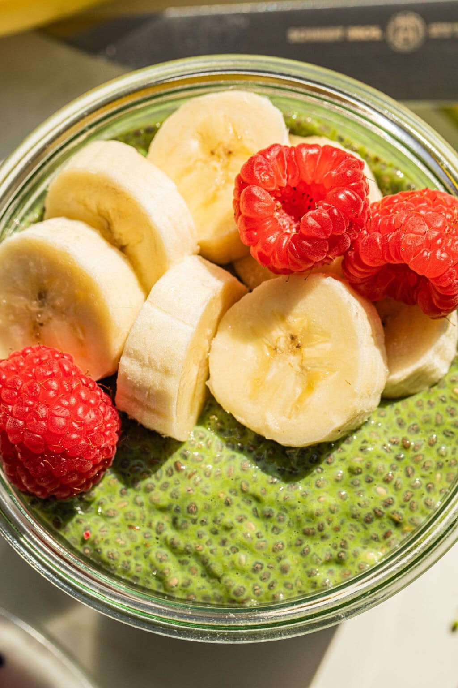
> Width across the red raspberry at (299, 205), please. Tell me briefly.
Somewhere near 0.8 in.
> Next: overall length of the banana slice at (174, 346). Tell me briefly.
Somewhere around 1.1 in.
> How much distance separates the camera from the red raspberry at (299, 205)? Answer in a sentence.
I'd estimate 6.7 in.
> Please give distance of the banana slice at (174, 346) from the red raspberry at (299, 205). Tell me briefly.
Estimated: 1.2 in.
